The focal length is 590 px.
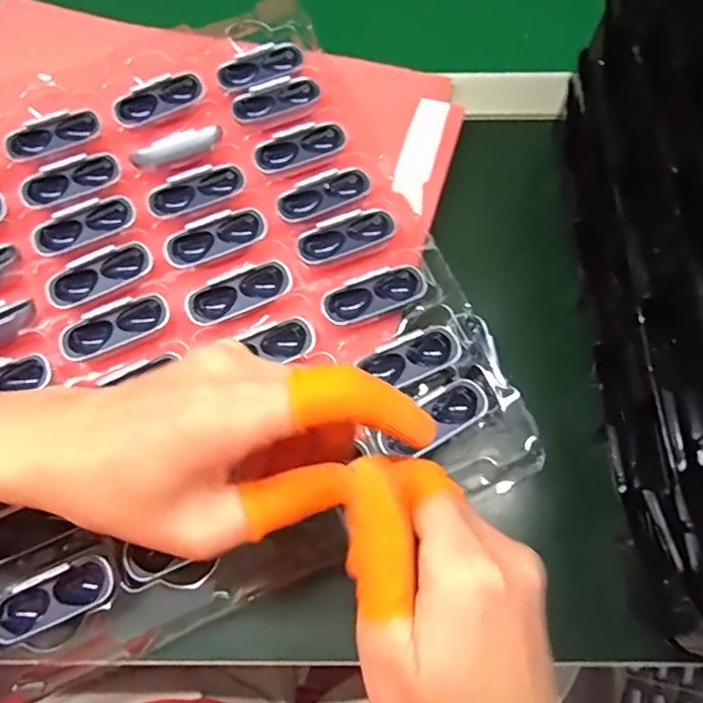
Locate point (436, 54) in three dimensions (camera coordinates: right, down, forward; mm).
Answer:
(75, -263, 519)

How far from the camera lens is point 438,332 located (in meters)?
0.326

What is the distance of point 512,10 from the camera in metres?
0.488

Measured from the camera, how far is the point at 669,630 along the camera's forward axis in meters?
0.266

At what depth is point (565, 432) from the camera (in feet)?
1.133

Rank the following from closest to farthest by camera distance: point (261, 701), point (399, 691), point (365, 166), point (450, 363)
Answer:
point (399, 691) → point (450, 363) → point (365, 166) → point (261, 701)

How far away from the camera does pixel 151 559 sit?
29.3cm

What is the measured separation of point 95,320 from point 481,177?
263 mm

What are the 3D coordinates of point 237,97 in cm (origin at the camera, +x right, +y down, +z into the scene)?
(-7.4, -16.5, 38.2)

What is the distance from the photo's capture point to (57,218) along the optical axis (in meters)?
0.350

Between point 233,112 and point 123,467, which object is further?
point 233,112

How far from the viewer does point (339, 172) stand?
1.188 feet

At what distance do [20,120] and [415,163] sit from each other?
0.252 m

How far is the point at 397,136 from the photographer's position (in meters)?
0.386

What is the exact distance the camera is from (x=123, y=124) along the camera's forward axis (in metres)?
0.374

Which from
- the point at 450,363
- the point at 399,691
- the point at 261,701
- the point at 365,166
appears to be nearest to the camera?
the point at 399,691

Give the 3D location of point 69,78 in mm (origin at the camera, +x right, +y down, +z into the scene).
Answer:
(-185, -179, 386)

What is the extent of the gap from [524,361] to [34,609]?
304 millimetres

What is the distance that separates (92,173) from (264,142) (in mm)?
109

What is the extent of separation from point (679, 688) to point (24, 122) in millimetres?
1106

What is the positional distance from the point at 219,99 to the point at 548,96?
225 millimetres

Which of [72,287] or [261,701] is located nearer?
[72,287]
